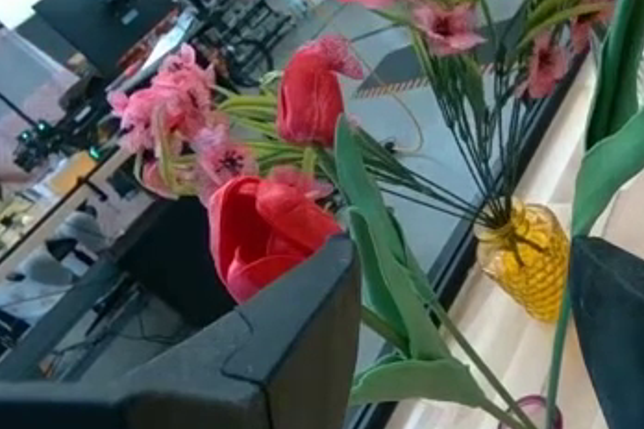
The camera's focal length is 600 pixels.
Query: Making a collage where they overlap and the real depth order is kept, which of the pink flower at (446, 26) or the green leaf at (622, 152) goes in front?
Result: the green leaf
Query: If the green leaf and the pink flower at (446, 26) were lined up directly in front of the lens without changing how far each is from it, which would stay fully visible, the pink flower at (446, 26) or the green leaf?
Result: the green leaf
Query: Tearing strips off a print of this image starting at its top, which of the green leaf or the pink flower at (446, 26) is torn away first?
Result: the pink flower
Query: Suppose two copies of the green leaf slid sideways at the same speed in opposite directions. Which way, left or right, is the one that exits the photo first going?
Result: right
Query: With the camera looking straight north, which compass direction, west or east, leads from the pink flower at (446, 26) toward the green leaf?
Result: east
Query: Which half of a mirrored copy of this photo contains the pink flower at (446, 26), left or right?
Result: left
